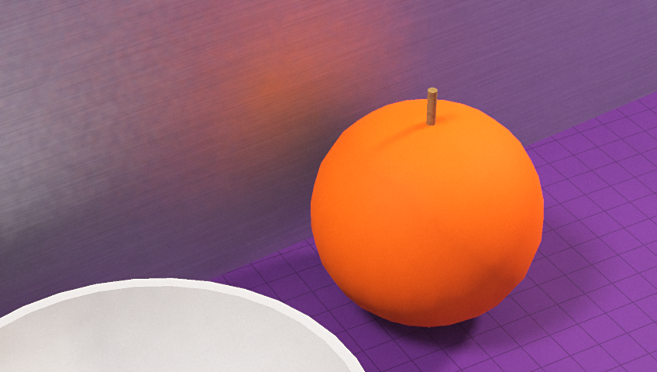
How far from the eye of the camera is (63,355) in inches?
15.05

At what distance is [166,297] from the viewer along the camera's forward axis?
385 mm

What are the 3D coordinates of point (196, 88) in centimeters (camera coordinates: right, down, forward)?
(-3.4, -2.5, 40.3)

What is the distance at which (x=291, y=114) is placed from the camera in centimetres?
42.8

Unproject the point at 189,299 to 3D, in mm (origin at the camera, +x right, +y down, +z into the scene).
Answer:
(-35, 28, 384)

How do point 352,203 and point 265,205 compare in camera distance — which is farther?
point 265,205

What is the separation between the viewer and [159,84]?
1.296 ft

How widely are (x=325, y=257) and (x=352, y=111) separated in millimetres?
52

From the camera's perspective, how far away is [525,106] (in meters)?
0.486

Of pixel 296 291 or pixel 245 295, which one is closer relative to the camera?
pixel 245 295

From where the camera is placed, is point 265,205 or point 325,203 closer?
point 325,203

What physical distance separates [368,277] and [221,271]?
6.0 cm

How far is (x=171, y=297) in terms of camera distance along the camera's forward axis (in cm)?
38.5

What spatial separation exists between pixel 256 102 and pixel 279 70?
0.035ft

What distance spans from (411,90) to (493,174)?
6.5cm

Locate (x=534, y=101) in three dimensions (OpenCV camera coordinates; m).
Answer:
(0.065, -0.027, 0.487)

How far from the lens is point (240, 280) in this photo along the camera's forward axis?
1.447 ft

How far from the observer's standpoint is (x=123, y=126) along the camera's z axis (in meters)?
0.395

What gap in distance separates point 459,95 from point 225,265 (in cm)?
8.8

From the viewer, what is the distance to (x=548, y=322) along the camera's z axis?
42.6 cm
